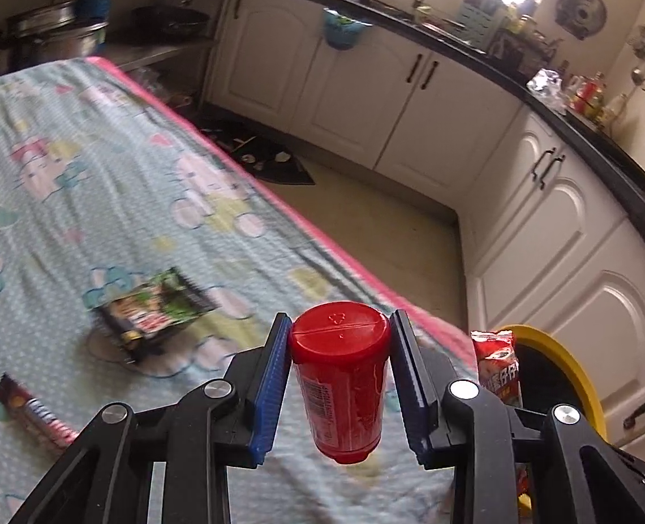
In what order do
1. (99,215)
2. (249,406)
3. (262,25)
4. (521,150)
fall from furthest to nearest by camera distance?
(262,25) > (521,150) > (99,215) > (249,406)

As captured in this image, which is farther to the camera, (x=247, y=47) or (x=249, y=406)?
(x=247, y=47)

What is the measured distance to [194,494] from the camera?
0.158ft

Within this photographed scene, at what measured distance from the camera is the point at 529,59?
128.3 centimetres

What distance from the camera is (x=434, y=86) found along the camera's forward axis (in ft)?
3.82

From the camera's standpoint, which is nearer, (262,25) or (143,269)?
(143,269)

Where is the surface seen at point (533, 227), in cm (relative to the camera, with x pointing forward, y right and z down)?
(84.1, 58.7, -8.9)

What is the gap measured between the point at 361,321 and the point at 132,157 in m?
0.31

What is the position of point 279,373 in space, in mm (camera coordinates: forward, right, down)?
(96, -13, 32)

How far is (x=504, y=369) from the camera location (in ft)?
0.60

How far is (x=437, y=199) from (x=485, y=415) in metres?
1.52

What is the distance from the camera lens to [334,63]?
1201 mm

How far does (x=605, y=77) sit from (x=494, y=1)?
757mm

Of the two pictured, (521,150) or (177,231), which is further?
(521,150)

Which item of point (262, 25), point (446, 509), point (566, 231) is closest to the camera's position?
point (446, 509)

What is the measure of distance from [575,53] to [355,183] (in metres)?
1.42

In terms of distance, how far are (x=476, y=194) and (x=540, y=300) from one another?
74.2cm

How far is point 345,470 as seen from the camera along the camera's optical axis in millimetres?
193

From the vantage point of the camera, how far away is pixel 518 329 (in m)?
0.42

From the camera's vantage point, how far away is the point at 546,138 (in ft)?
2.90

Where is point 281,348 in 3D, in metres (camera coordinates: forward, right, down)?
(0.101, -0.012, 0.026)

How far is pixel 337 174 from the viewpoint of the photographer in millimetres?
1536

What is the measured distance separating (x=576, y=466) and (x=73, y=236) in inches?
12.42
